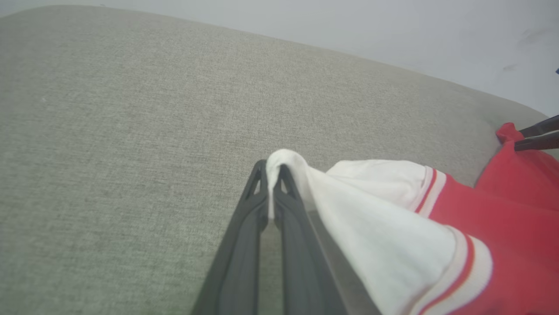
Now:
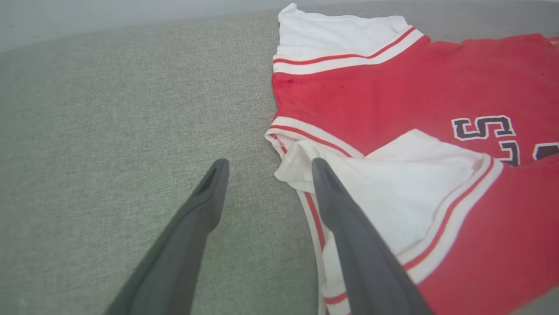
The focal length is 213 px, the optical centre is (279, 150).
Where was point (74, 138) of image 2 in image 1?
[130, 43]
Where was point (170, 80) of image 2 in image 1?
[208, 40]
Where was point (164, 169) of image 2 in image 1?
[183, 72]
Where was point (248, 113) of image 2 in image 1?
[253, 67]
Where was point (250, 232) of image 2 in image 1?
[227, 117]
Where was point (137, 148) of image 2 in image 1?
[170, 59]
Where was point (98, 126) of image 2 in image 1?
[149, 43]
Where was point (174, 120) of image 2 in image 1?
[202, 55]
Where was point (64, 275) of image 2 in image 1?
[82, 96]
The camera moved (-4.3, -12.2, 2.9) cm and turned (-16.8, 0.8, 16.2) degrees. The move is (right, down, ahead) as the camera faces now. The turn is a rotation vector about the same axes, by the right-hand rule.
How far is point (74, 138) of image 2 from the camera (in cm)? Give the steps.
Match in image 1: (130, 43)
Lens distortion: too large to triangulate
Depth ≈ 16.7 cm
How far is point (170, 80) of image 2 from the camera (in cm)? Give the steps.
Match in image 1: (208, 40)
Lens distortion: small
With the camera's turn undone = (208, 40) rotated by (16.8, -0.8, -16.2) degrees = (145, -23)
Parallax in y = -23 - 80 = -103 px
Pixels from centre = -23 - 150 = -173 px
Depth = (focal length * move down - pixels from centre * move ahead) / parallax = (213 * (-12.2) - (-173) * 2.9) / (-103) = (-2598.6 - (-501.7)) / (-103) = -2096.9 / (-103) = 20.4 cm
